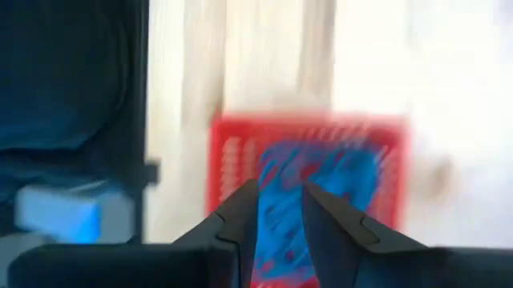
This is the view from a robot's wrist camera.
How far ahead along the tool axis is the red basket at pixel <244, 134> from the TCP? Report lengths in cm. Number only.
8.4

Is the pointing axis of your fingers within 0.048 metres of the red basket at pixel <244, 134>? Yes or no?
yes

